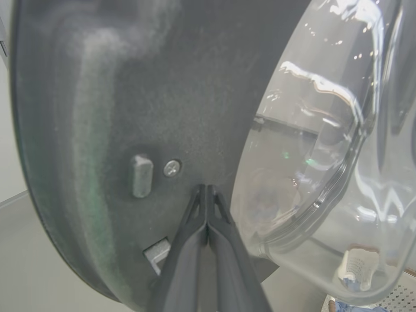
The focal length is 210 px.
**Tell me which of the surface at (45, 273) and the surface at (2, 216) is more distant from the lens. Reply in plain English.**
The surface at (2, 216) is the more distant one.

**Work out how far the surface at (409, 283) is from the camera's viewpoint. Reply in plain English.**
It's roughly 43.7 cm from the lens.

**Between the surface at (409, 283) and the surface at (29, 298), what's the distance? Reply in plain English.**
My estimate is 86.1 cm.

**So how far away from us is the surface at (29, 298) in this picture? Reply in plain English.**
Approximately 45.7 cm.

